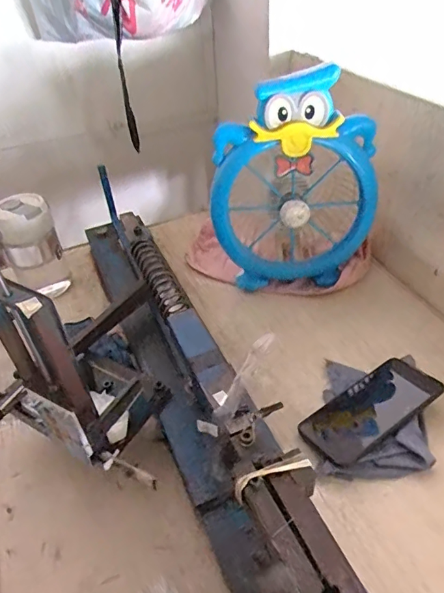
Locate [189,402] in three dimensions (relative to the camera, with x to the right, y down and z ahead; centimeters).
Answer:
(-3.6, 11.7, 52.4)

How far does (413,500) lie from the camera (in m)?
0.480

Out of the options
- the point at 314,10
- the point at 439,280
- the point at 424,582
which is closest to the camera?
the point at 424,582

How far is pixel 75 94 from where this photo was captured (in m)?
0.991

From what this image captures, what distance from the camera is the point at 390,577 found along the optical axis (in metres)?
0.429

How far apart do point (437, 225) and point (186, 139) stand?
76.1 centimetres

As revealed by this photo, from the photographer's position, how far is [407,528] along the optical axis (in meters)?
0.462

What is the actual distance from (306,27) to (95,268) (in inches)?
24.38

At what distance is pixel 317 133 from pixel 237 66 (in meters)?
0.615

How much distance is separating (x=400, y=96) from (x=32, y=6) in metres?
0.626

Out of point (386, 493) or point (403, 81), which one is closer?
point (386, 493)

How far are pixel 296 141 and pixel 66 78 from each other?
57.2cm

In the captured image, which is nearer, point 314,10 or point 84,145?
point 314,10

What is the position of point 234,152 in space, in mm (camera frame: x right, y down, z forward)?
(17, -190, 630)

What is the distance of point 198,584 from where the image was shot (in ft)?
1.461

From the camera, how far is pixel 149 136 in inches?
45.98

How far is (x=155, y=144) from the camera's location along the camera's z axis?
1.201 metres

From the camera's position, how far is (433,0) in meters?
1.161

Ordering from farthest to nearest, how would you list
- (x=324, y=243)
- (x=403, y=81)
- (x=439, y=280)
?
(x=403, y=81) → (x=324, y=243) → (x=439, y=280)

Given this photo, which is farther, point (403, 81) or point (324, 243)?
point (403, 81)

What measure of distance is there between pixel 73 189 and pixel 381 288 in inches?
33.72

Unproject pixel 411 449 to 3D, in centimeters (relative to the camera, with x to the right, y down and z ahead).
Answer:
(19.8, 16.0, 49.8)

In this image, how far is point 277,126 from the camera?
0.591 m
